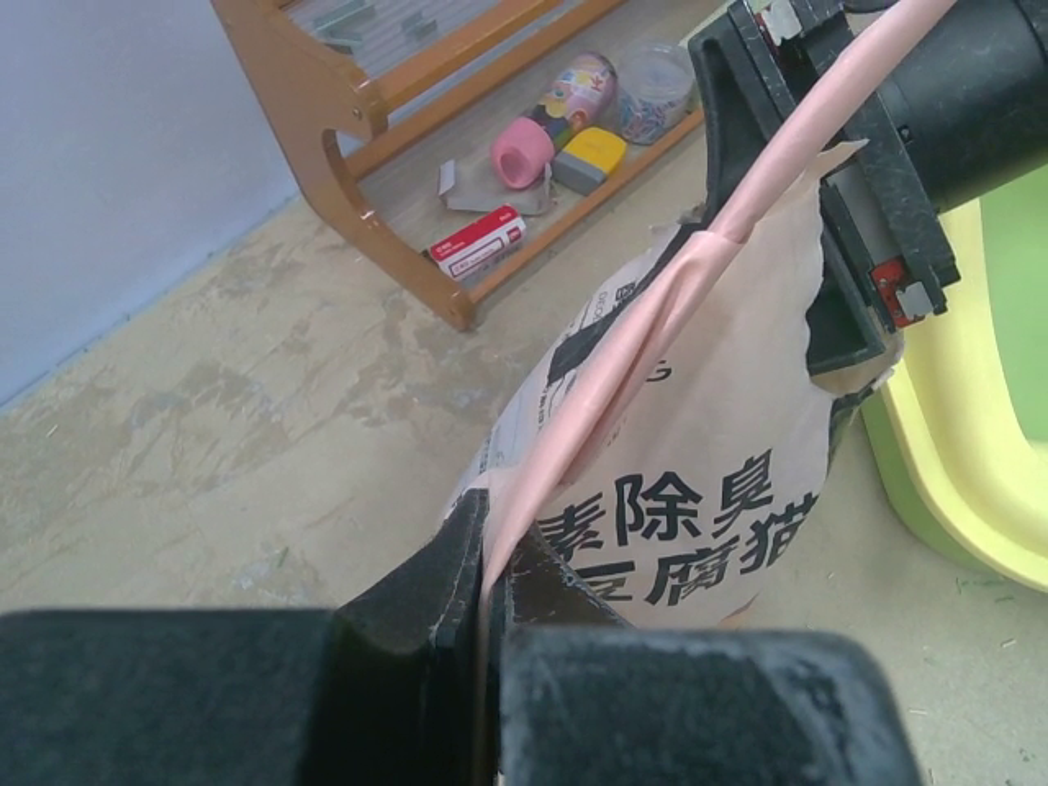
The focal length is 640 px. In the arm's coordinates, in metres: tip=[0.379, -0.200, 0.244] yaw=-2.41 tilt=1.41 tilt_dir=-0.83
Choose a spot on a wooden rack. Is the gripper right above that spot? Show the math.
Wooden rack: pixel (315, 94)
Going straight down, the gripper lands at: (550, 674)
Offset right in the image ≈ -0.115 m
Offset up in the image ≈ 0.274 m
Image right, in the arm's axes = (cos(yaw), sin(yaw)) = (cos(-2.41), sin(-2.41)) = (-0.744, -0.668)
Image up, in the arm's axes = (-sin(yaw), cos(yaw)) = (0.668, -0.744)
Move = offset right × image right + offset up × image up = -0.115 × (-0.744, -0.668) + 0.274 × (0.668, -0.744) = (0.269, -0.127) m
Target = tip + move = (0.379, -0.200) + (0.269, -0.127) = (0.648, -0.327) m
Length of the move = √(0.269² + (-0.127)²) = 0.297 m
Lined up (within 0.02 m)? 0.297 ≥ 0.02, so no
